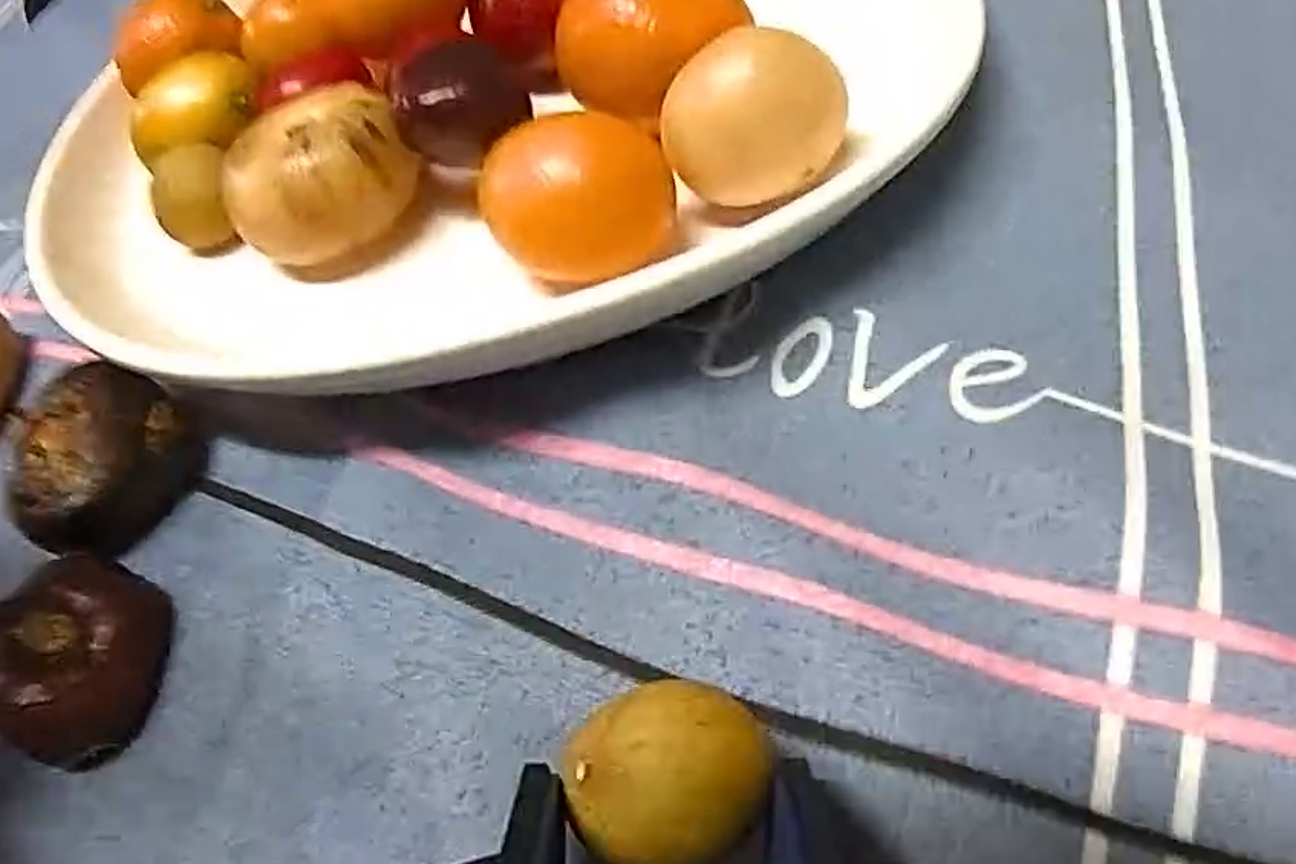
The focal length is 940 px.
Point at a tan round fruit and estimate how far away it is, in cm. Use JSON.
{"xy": [663, 773], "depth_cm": 11.0}
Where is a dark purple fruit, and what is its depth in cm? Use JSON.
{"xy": [458, 97], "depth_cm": 17.4}
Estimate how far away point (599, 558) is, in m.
0.16
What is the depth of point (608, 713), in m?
0.12
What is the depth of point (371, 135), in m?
0.18
